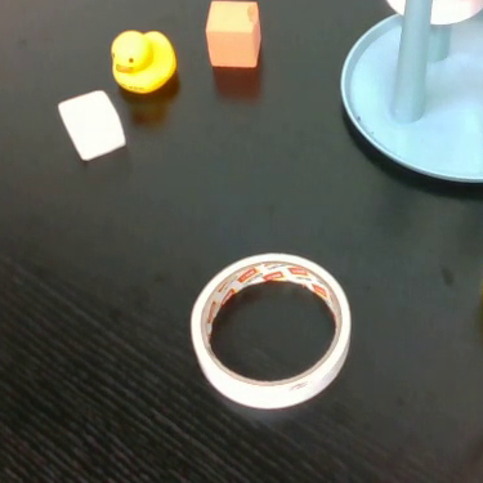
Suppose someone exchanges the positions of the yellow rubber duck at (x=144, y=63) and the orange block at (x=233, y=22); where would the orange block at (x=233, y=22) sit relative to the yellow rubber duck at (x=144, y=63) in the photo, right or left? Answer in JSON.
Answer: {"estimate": "left"}
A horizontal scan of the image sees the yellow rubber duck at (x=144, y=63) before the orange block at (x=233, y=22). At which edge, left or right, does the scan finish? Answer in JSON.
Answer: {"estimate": "right"}
